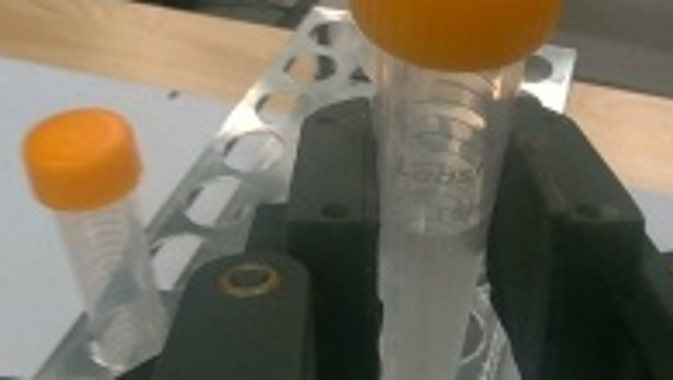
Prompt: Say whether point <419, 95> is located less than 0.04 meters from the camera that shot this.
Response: Nope.

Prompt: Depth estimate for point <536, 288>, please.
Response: 80 millimeters.

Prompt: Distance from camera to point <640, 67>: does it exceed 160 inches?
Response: Nope.

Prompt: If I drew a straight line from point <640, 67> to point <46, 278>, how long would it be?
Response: 1558 millimeters.

